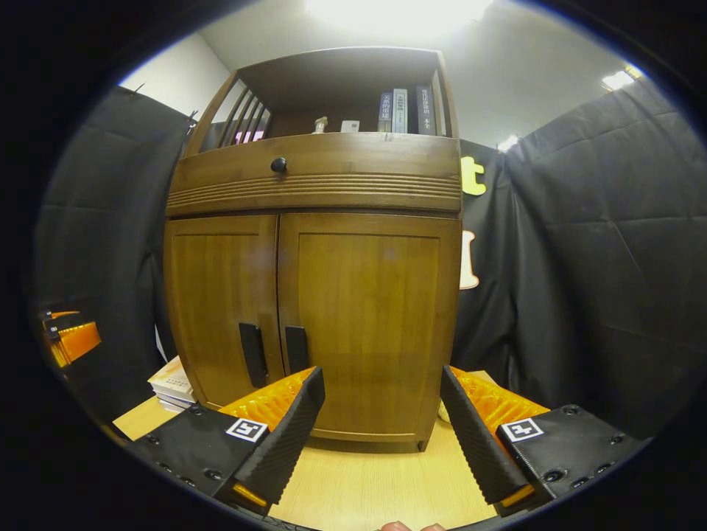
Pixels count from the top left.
the point at (347, 217) depth (from camera): 342 millimeters
distance between the point at (347, 217) and the point at (348, 164): 97 millimeters
further back: the point at (393, 215) or the point at (436, 121): the point at (436, 121)
the point at (348, 164) distance to camera: 337 millimeters
the point at (465, 175) z distance from camera: 1048 millimeters
point-to-point distance the point at (393, 215)–the point at (230, 133): 602 millimeters
